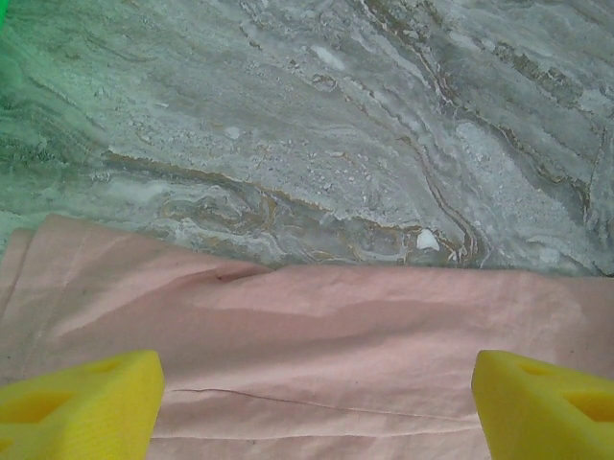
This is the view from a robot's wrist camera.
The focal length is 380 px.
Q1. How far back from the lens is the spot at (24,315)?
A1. Around 22.0cm.

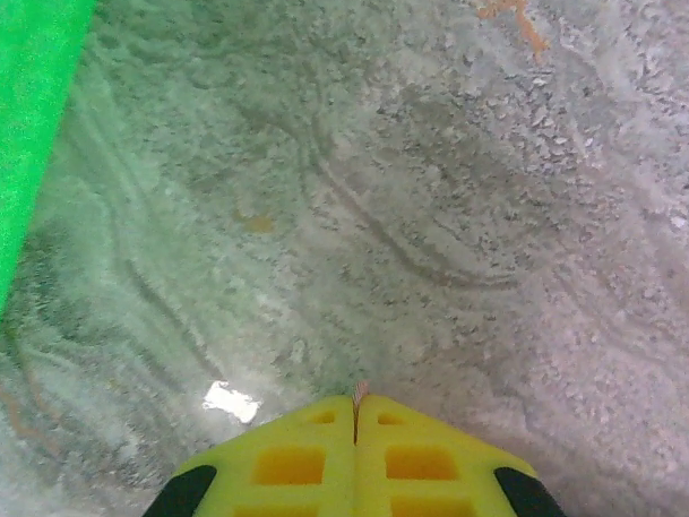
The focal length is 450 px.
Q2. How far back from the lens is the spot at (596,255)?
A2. Around 8.4cm.

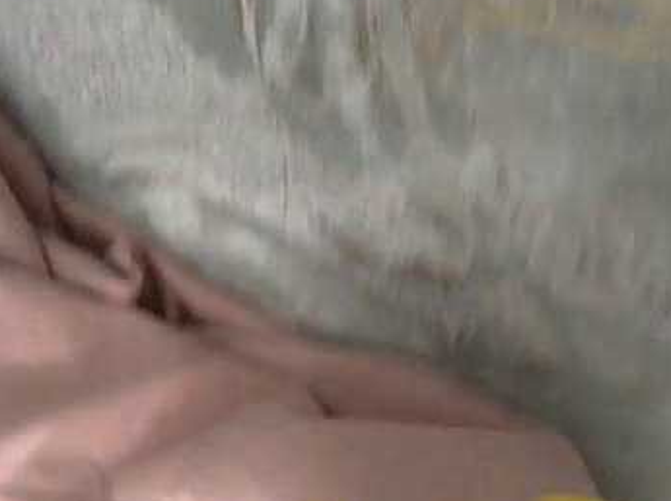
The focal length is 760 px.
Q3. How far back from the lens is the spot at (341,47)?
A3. Around 15.2cm.

